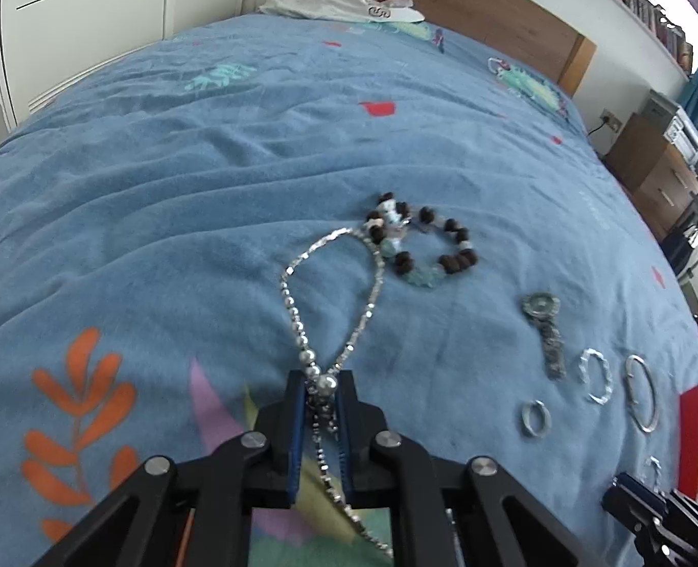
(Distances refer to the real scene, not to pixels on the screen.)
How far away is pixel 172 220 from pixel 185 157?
61 mm

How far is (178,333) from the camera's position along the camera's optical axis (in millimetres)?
114

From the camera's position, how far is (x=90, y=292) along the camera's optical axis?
11.2 cm

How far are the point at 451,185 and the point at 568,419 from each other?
18.0 cm

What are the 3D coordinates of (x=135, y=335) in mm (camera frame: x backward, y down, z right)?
(-108, 21, -89)

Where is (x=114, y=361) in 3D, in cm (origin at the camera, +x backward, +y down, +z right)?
(-9.9, 3.2, -9.6)

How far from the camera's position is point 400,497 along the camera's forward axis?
54 mm

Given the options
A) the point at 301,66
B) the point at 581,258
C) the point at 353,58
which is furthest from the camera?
the point at 353,58

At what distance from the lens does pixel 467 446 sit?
0.12 metres

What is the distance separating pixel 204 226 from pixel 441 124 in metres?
0.28

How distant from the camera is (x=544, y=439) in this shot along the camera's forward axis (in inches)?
5.03

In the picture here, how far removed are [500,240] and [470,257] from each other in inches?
1.83

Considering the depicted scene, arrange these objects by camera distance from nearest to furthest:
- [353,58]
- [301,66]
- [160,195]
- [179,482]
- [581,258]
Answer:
[179,482], [160,195], [581,258], [301,66], [353,58]

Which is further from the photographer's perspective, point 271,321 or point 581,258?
point 581,258

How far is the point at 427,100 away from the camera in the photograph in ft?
1.15

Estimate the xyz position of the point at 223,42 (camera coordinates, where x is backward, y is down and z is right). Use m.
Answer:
(-0.402, -0.434, -0.209)

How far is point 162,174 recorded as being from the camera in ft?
0.53

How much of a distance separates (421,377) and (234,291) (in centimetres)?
9.0

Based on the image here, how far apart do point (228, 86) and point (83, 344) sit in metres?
0.28

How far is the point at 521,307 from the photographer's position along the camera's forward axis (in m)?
0.17

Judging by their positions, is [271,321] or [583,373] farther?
[583,373]

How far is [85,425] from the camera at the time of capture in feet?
0.27

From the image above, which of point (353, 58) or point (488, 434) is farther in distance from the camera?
point (353, 58)
